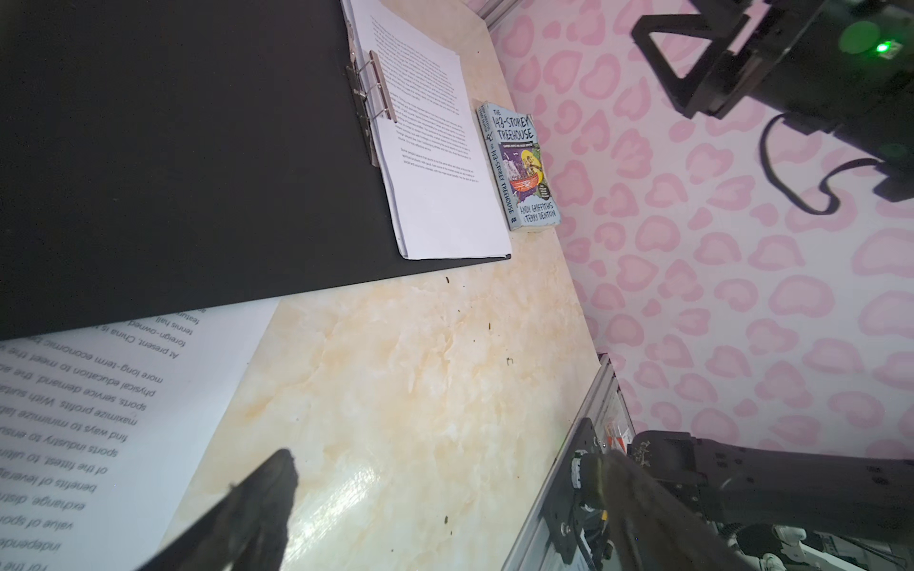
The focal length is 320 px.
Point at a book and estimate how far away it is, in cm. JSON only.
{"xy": [509, 132], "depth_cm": 53.5}
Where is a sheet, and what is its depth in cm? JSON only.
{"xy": [115, 397], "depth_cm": 14.8}
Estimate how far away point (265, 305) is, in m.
0.206
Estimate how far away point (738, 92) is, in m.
0.210
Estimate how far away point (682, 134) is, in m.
0.560
